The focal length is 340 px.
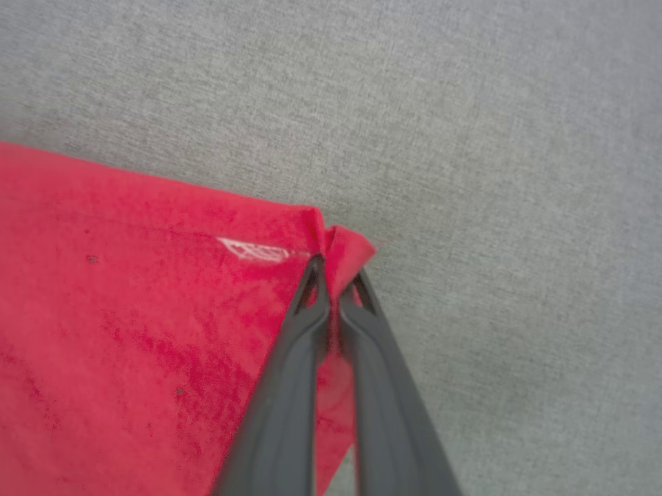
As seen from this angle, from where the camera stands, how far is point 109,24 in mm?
144

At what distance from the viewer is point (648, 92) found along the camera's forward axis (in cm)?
18.3

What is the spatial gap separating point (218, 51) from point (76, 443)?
177 mm

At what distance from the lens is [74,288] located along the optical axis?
5.33 inches

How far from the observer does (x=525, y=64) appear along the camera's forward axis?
0.17 m

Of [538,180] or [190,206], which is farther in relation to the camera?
[538,180]

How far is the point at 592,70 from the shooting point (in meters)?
0.18

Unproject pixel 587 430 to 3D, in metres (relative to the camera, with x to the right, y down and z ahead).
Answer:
(0.126, 0.090, 0.162)

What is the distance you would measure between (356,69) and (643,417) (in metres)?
0.23

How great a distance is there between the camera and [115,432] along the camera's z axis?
0.14 m

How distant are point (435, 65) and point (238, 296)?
0.14 metres

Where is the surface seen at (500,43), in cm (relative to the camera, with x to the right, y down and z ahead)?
(8.7, -10.5, 17.1)

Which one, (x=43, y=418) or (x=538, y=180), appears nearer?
(x=43, y=418)

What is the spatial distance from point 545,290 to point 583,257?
27mm

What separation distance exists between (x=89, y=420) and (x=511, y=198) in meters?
0.21

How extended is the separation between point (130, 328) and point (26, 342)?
0.04m

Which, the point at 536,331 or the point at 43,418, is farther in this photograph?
the point at 536,331

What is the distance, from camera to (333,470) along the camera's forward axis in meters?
0.14

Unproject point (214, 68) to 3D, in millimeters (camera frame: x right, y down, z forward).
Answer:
(-52, -80, 148)

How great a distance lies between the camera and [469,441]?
0.505 ft

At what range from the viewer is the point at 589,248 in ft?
0.55
